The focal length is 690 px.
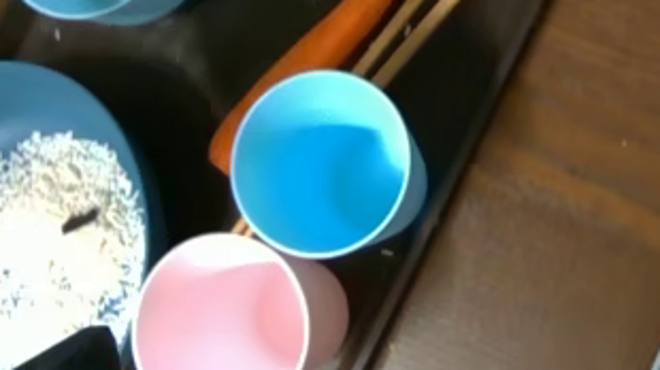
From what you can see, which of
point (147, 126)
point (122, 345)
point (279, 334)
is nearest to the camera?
point (279, 334)

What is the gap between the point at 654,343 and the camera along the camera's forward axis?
0.308 metres

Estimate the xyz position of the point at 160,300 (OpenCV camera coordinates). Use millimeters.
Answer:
(-69, 48, 308)

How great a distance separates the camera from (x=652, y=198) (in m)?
0.315

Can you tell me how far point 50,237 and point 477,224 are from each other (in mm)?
238

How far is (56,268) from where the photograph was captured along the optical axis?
1.347ft

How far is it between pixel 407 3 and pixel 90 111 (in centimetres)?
17.7

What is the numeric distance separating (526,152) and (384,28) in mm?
99

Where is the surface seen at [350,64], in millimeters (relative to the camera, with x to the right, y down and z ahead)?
(12, -64, 370)

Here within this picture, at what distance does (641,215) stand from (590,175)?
0.031 meters

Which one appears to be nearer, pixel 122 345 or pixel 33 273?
pixel 122 345

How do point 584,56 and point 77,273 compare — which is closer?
point 584,56

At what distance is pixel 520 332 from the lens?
0.330 metres

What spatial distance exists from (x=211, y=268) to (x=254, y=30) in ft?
0.494

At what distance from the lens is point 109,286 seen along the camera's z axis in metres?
0.399

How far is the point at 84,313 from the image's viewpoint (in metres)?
0.403

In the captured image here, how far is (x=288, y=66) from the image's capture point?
0.361 meters

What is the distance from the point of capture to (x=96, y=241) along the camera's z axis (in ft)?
1.324

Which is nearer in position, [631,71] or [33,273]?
[631,71]

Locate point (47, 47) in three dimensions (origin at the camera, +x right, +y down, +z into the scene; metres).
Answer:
(-0.168, -0.084, 0.444)

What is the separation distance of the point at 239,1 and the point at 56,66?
0.122 meters

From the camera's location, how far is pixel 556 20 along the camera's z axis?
340mm

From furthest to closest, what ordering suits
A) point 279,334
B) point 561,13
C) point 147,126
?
point 147,126, point 561,13, point 279,334
